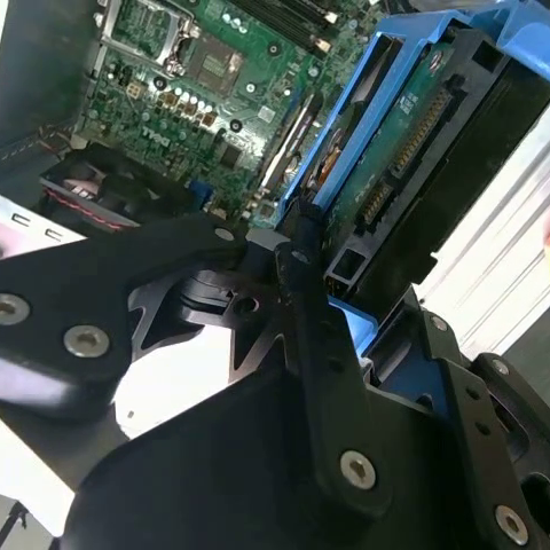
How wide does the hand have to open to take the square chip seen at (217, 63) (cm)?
4.1 cm.

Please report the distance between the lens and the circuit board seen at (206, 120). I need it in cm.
41.2 cm.

